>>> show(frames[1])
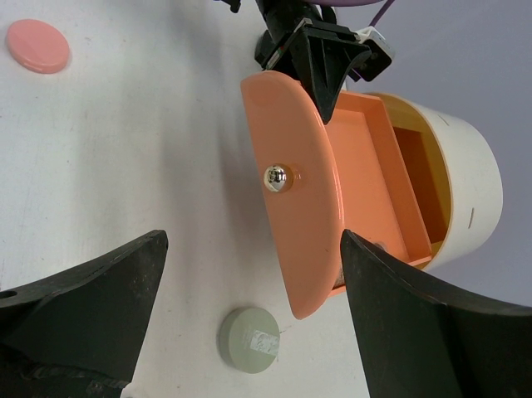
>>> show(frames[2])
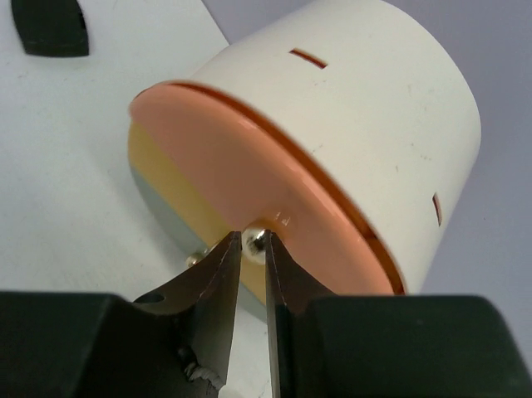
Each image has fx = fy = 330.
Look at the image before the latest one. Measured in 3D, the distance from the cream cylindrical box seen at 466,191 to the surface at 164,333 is 0.358 m.
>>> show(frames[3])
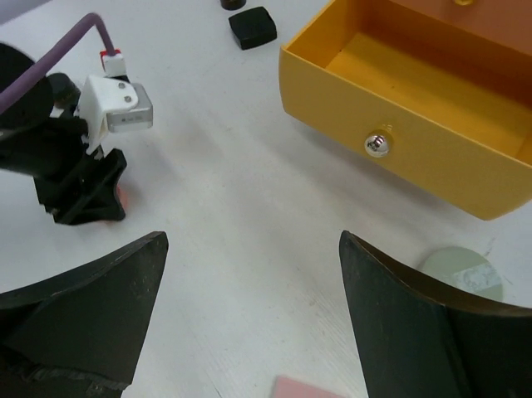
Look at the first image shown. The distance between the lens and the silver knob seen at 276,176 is 0.251 m.
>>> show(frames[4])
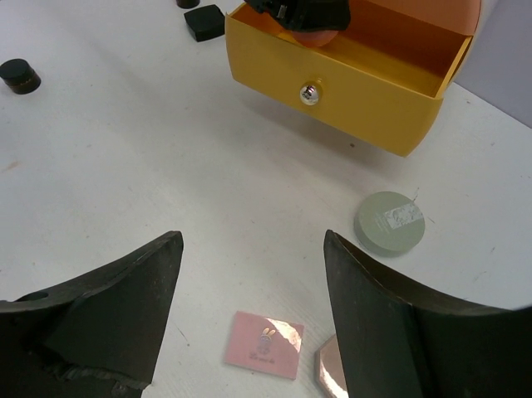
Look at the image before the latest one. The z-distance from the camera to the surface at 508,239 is 0.361 m.
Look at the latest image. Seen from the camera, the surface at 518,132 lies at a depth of 0.468 m.
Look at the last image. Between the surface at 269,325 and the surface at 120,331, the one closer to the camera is the surface at 120,331.
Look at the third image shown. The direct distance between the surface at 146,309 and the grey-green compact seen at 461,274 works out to 0.312 m.
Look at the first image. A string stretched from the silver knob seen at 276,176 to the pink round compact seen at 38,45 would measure 0.308 m.
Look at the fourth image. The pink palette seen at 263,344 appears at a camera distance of 0.335 m.
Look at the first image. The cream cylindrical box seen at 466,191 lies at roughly 0.333 m from the camera.
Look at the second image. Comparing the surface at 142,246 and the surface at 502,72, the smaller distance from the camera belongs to the surface at 502,72.
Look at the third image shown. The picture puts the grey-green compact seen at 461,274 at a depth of 0.322 m.
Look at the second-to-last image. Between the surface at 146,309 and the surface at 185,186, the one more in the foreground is the surface at 146,309.
